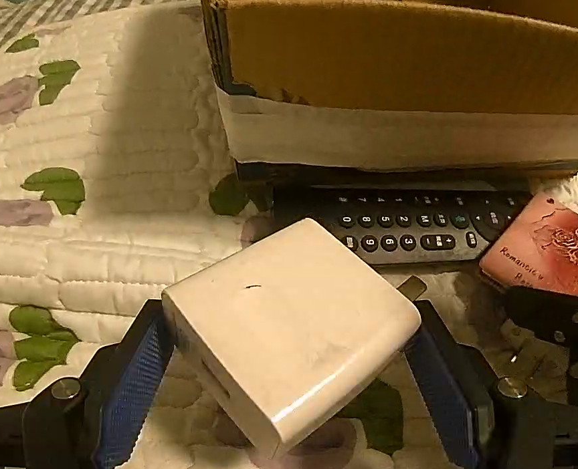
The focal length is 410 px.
What depth would a depth sensor at the camera report for pixel (168, 345)?
0.109 m.

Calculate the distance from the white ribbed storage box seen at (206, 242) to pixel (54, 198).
White ribbed storage box not visible.

How far is the white power adapter seen at (290, 339) from me, looking through this camera?
0.094 m.

Depth of pixel (437, 260) from the viewer?
0.179 m.

